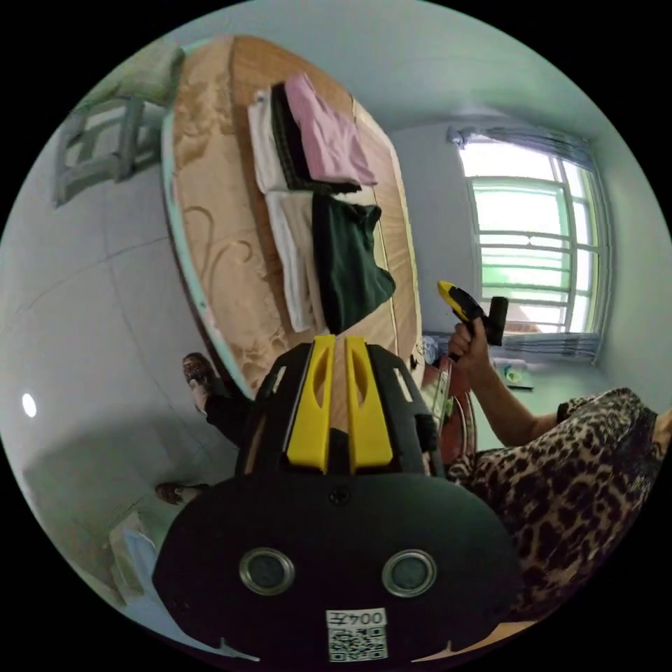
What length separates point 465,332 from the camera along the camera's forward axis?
0.34 m

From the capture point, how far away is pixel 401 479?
0.05 meters

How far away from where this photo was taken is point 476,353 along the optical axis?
1.087 ft

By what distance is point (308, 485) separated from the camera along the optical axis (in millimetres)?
48

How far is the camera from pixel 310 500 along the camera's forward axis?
0.145 ft

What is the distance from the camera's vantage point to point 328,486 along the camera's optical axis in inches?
1.89

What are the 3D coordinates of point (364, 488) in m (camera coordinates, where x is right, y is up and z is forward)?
(0.008, -0.042, 0.047)

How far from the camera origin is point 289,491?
1.82 inches

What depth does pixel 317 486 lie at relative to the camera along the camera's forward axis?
4.8 centimetres

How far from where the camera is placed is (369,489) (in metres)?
0.05

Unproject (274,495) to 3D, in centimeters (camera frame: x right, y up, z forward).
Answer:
(-1.8, -4.4, 4.5)

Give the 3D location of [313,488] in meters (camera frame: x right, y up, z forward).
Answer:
(-0.007, -0.042, 0.047)
